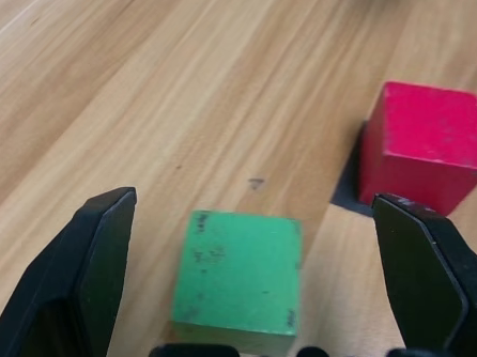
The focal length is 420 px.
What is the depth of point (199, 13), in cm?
27.3
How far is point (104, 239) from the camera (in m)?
0.092
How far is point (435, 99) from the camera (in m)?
0.175
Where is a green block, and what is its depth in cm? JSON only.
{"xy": [237, 293], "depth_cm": 13.3}
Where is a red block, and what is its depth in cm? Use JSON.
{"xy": [425, 154], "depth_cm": 16.1}
